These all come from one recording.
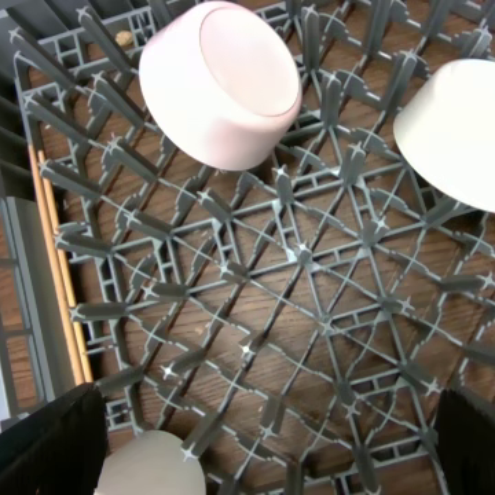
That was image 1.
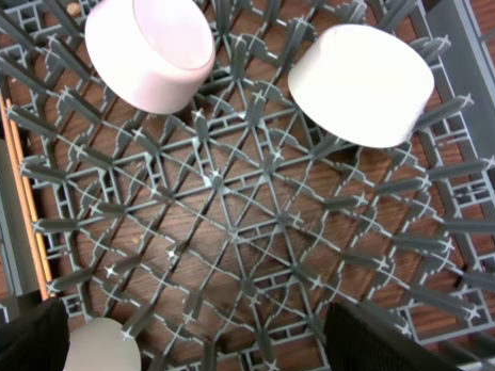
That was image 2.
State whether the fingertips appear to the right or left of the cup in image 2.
Left
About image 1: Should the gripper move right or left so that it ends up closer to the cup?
Left
